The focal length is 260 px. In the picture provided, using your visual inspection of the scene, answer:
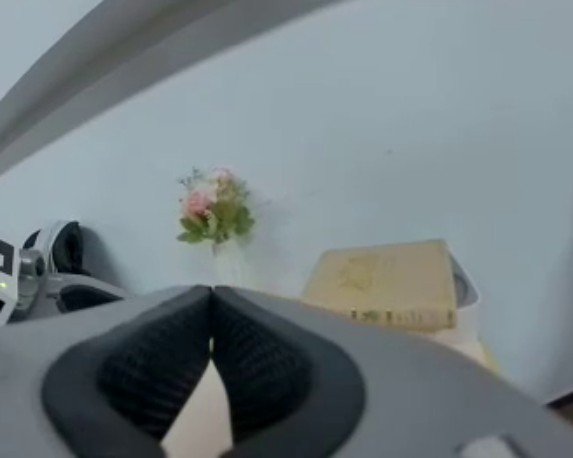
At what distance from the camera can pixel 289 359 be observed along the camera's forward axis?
0.260 ft

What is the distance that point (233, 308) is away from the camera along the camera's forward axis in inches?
3.92

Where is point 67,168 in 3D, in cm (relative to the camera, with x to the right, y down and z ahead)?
(-70.7, -16.2, 65.4)

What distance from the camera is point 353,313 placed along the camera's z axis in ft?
1.31

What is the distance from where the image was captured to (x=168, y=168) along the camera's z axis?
58.9 cm

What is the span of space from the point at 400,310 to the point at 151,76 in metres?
0.68

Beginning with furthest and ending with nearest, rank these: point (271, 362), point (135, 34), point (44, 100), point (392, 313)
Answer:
point (44, 100)
point (135, 34)
point (392, 313)
point (271, 362)

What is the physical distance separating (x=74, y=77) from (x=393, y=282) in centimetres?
94.2

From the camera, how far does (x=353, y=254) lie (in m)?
0.51

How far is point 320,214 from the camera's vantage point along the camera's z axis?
0.57 metres

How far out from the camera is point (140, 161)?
0.59 m

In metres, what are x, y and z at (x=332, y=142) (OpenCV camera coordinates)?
(0.096, -0.165, 0.512)

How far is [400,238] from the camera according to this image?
569 mm

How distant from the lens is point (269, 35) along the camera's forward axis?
43.8 centimetres

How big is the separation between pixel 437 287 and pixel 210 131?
50.5 cm

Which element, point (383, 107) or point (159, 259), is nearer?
point (383, 107)

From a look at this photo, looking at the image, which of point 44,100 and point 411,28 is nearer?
point 411,28

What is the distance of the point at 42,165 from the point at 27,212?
0.30 metres

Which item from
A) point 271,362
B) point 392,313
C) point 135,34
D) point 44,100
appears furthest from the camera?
point 44,100

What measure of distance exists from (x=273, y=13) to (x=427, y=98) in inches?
13.57

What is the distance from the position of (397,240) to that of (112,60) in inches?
32.37

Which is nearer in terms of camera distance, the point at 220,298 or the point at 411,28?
the point at 220,298

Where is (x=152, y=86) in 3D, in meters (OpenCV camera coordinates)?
(-0.312, -0.335, 0.511)
